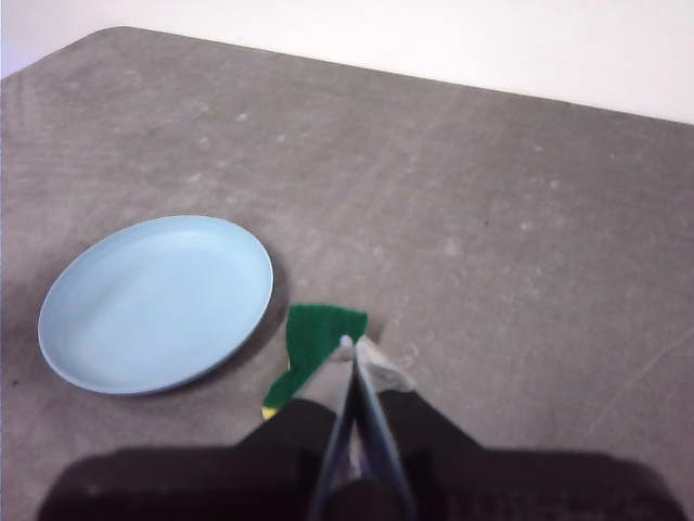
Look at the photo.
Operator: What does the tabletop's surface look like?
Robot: Mottled, with pale specks
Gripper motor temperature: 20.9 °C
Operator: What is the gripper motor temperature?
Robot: 20.9 °C
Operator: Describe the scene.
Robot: A light blue plate rests on a grey-brown surface, with a green item with a bit of yellow at its edge beside it. The gripper reaches in from the bottom of the view, close to the green item. A pale wall is visible behind the surface.
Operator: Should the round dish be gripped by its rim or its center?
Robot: Rim
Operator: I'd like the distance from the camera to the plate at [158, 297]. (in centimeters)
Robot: 46.1 centimeters
